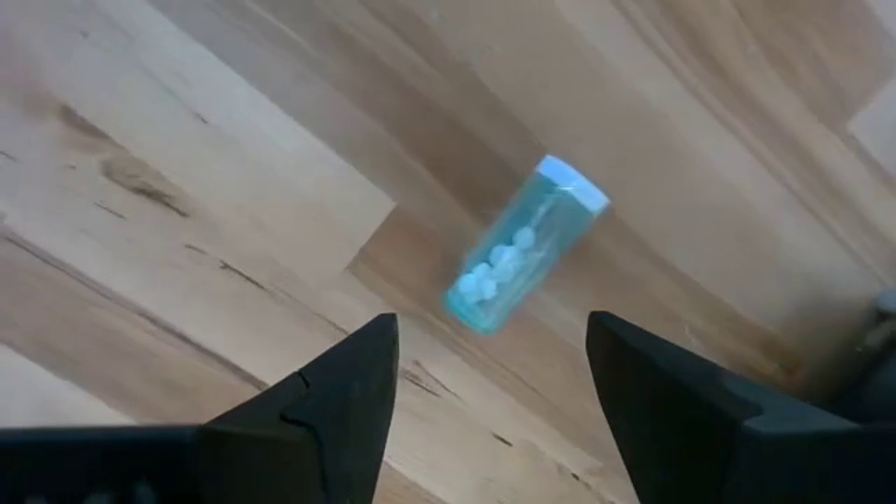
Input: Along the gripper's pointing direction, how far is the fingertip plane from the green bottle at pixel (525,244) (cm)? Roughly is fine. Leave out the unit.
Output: 6
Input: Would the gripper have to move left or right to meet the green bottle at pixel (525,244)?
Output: right
